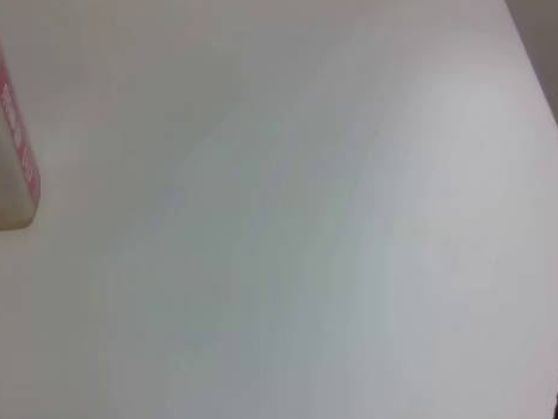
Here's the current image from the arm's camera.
* **pixel (200, 295) depth (from camera):** 38.9 cm
* **measured depth of pixel (456, 220):** 43.9 cm
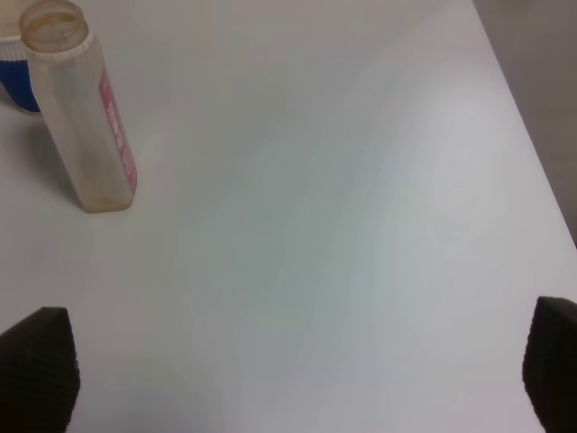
* **pixel (344, 331) depth (from camera):** 36.3 cm
* **measured depth of pixel (90, 256):** 39.0 cm
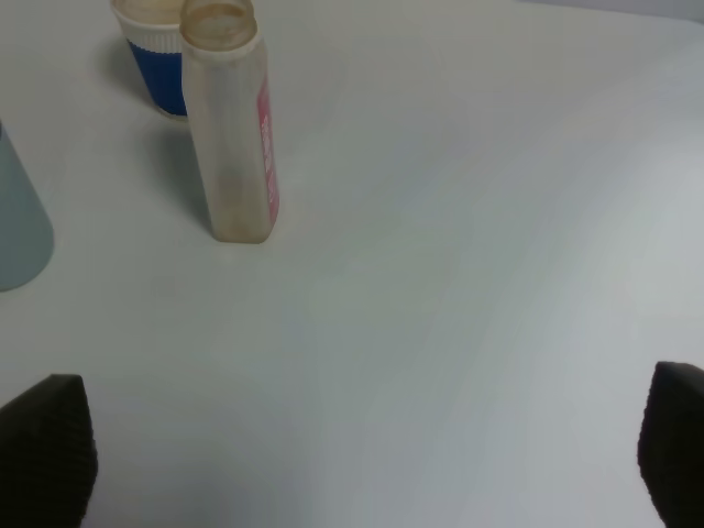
* **pixel (531, 498) depth (from camera):** 33.6 cm
* **measured depth of pixel (66, 232):** 42.9 cm
